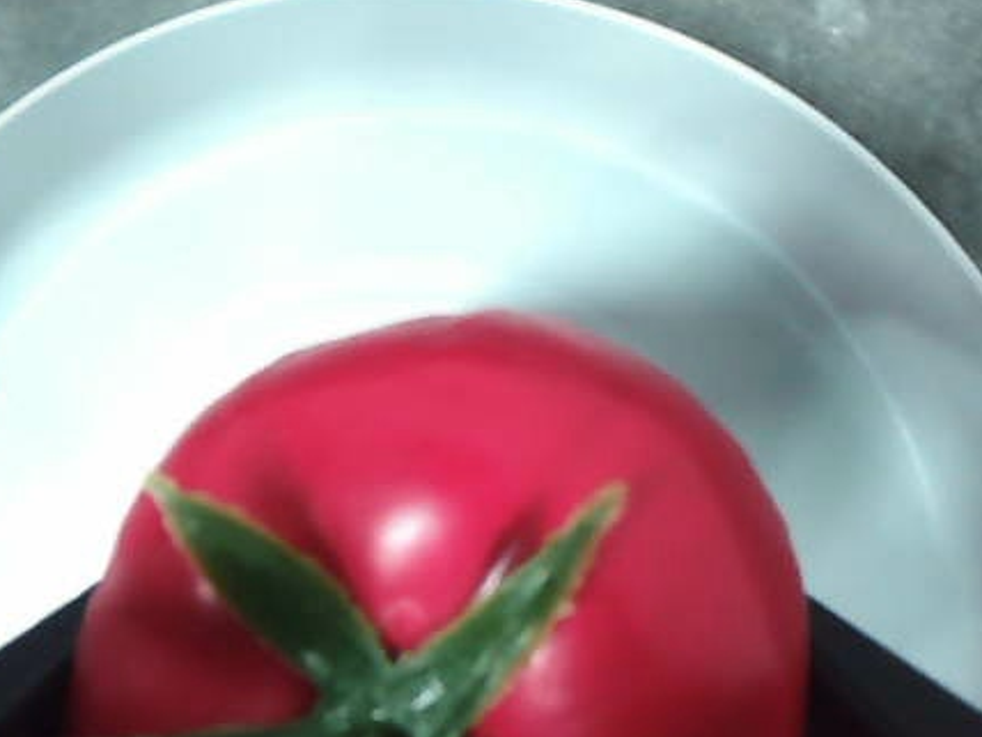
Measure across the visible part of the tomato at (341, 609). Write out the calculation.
Real size ≈ 6.2 cm
Edges: (90, 609), (804, 609)
Size in pixels = 804 − 90 = 714 px
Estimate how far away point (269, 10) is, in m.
0.148
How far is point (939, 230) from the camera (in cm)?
13.4
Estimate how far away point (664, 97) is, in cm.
14.5
